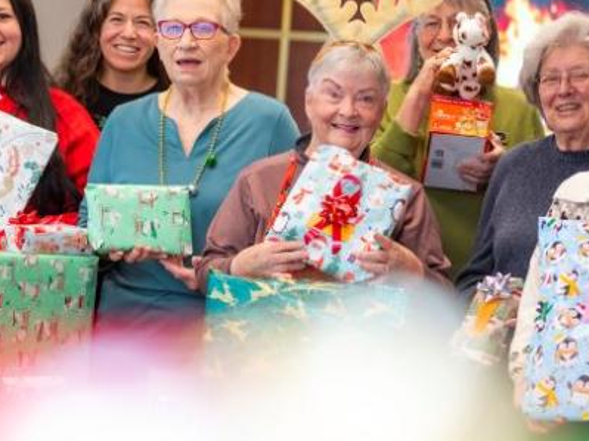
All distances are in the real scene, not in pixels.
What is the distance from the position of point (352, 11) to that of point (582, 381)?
1050 mm

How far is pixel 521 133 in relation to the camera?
174 inches

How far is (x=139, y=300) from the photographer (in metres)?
4.08

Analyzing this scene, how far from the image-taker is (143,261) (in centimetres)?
408

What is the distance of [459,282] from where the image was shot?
12.8 ft

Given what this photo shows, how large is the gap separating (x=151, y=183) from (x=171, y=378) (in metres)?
0.43

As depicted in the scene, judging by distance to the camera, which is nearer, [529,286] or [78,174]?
[529,286]

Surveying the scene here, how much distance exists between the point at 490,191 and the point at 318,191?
1.49 ft

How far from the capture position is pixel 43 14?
10.6 m

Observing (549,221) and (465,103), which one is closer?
(549,221)

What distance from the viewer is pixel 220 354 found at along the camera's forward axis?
3.71 meters

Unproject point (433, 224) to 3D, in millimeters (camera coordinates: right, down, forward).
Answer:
(273, 9, 3802)

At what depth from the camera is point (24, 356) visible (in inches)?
154

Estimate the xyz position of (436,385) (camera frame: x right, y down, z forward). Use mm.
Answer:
(269, 314, 3674)

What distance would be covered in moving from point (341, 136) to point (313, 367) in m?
0.48

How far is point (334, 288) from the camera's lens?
3.62 meters

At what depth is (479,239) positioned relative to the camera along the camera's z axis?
3.94m

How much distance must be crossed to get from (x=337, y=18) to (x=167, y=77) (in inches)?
43.2

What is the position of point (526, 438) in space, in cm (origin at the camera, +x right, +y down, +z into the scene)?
(42, 40, 351)

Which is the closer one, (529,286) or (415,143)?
(529,286)

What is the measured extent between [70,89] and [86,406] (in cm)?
122
